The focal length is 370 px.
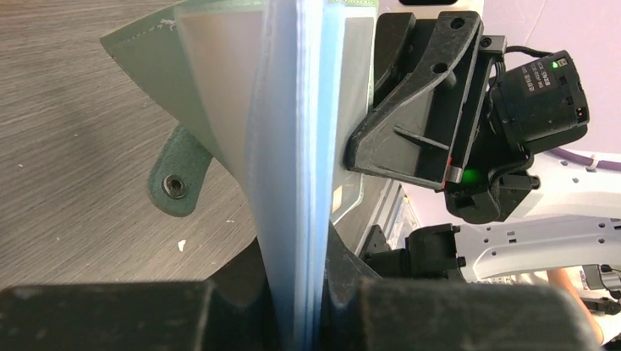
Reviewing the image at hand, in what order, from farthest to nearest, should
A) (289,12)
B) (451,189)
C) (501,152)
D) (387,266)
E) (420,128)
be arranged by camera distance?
(387,266) → (451,189) → (501,152) → (420,128) → (289,12)

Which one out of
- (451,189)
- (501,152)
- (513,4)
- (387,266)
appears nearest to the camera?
(501,152)

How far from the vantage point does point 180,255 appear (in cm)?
31.1

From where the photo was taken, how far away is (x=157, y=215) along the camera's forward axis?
0.996ft

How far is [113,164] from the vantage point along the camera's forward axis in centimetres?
28.5

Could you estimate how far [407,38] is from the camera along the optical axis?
0.217 metres

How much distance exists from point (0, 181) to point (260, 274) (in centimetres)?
22.5

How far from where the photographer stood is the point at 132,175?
0.295m

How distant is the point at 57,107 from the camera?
26.1 centimetres

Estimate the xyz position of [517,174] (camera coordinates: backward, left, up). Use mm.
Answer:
(-318, -179, 1)

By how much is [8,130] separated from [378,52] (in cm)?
24.0

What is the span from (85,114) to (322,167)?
0.273m

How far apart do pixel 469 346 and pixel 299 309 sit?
0.053 meters

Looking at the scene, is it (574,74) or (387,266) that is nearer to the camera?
(574,74)

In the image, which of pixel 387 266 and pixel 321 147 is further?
pixel 387 266

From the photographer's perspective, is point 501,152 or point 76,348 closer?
point 76,348

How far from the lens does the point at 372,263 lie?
550mm

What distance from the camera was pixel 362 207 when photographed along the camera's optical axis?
2.083 ft

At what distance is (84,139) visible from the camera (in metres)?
0.270

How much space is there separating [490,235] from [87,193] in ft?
1.450

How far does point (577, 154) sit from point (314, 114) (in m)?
0.369

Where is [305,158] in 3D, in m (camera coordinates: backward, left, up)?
(-0.072, 0.001, 0.003)

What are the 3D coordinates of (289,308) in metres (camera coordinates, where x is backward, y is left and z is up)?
(-0.081, 0.005, -0.030)
